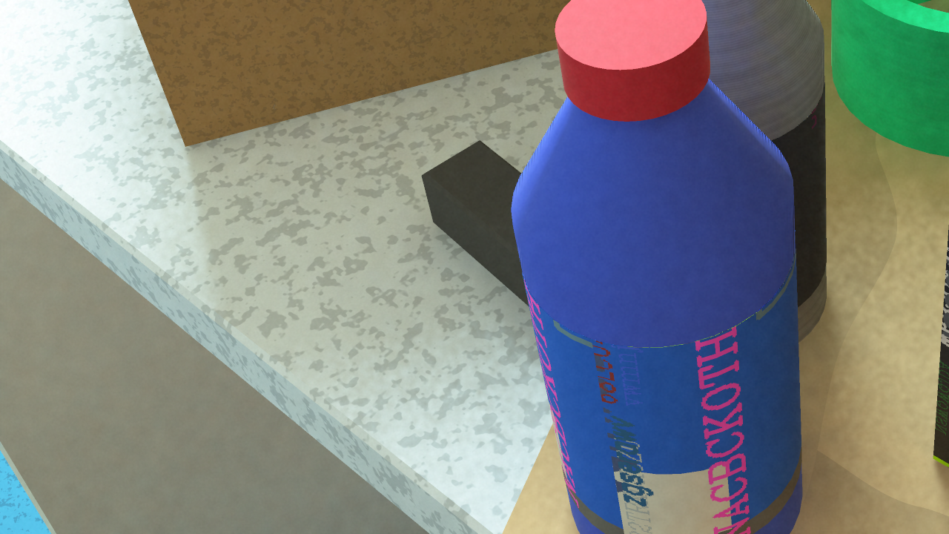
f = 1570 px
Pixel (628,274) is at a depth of 0.321 m.
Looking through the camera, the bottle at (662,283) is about 0.321 m away.
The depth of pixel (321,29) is 0.535 m.
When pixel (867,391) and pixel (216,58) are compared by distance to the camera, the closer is pixel (867,391).
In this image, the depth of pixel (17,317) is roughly 0.992 m.
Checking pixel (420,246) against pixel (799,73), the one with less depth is pixel (799,73).
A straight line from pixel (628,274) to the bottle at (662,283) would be 0.007 m long.
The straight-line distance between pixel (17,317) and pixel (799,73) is 0.717 m.
